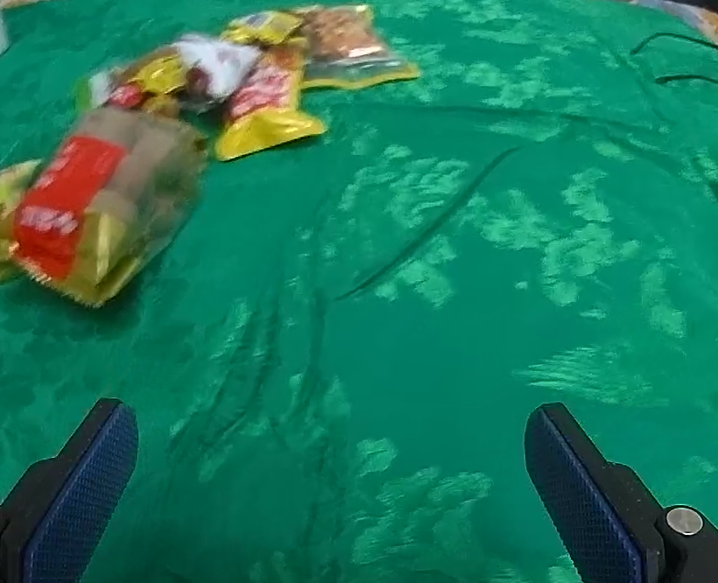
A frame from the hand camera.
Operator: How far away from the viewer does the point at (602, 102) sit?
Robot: about 14.4 in
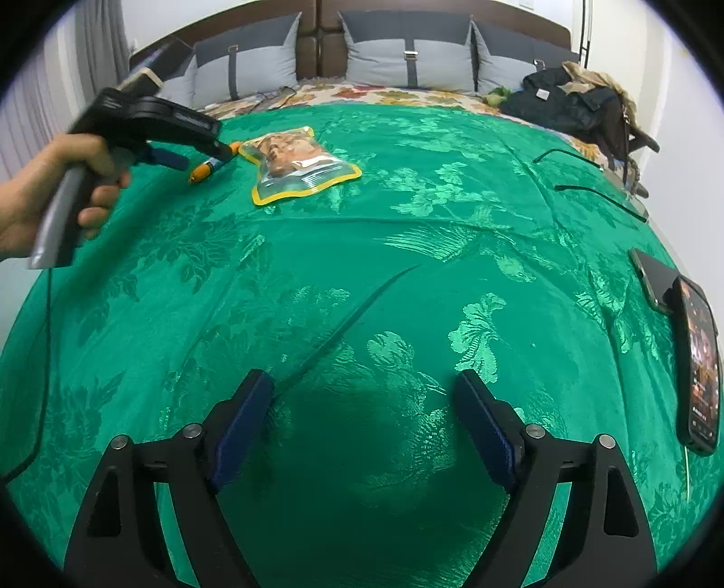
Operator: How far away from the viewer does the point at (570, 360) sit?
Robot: about 4.6 in
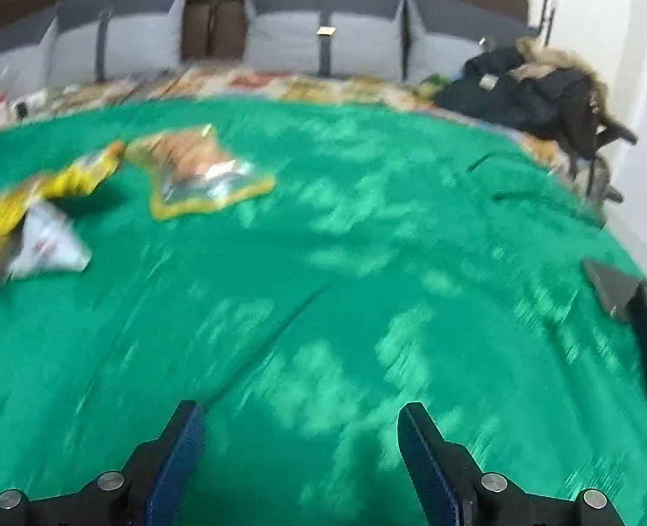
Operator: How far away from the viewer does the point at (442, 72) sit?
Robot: about 45.2 in
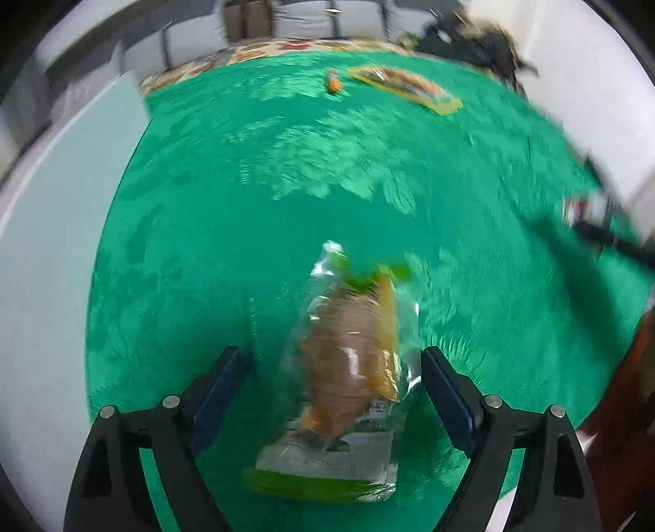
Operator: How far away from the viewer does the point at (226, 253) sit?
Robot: about 5.9 in
